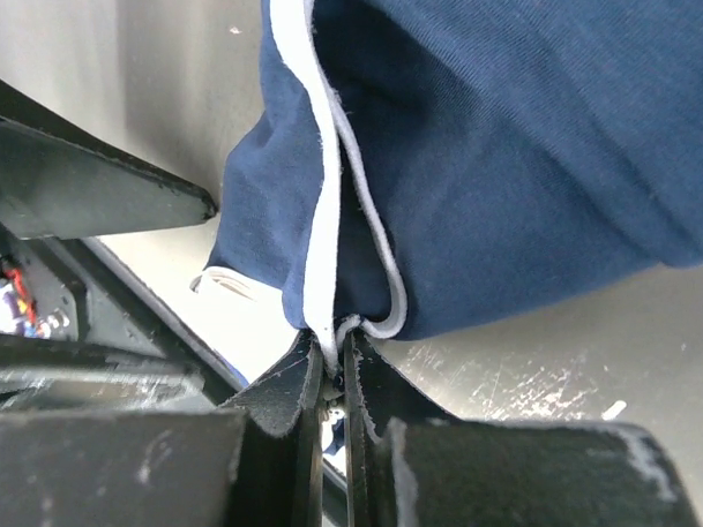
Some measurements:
Query: Would you say pixel (61, 55) sits under 0.4 m away from the camera? Reply YES or NO.
Result: YES.
Query: Would you say pixel (82, 240) is behind pixel (496, 301), depth-wise, from the camera's view? Reply YES or NO.
Result: YES.
Query: From the viewpoint of this shot, is pixel (186, 371) under 0.27 m away? Reply YES or NO.
Result: YES.
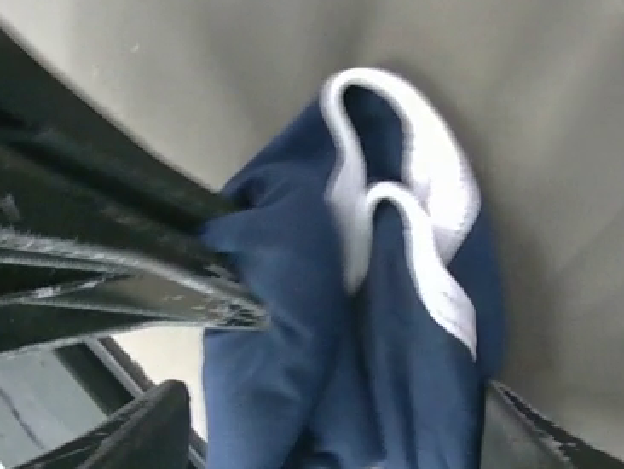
Query: Would you say pixel (215, 227) sits under 0.3 m away from the camera? Reply YES or NO.
Result: YES.
Query: Would you say pixel (606, 190) is behind pixel (350, 266), depth-wise, from the camera's view? Reply YES or NO.
Result: NO.
Query: From the viewpoint of this shot, is pixel (616, 253) under 0.09 m away? Reply YES or NO.
Result: NO.
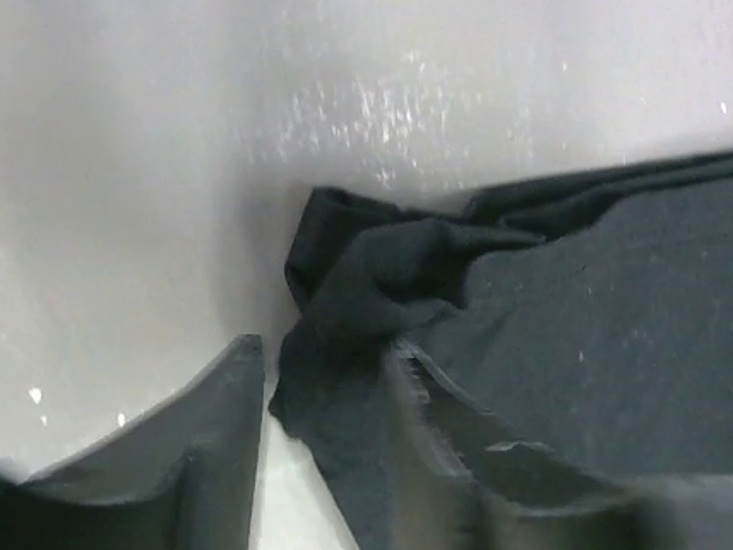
Query: Would you say pixel (536, 192) sits under 0.27 m away from the camera? Reply YES or NO.
Result: YES.
Query: Would you say pixel (89, 422) is behind pixel (619, 369), depth-wise, from the camera's view? Reply YES or NO.
Result: NO.
Query: From the viewpoint of this shot, is pixel (413, 209) under 0.083 m away? Reply YES or NO.
Result: NO.
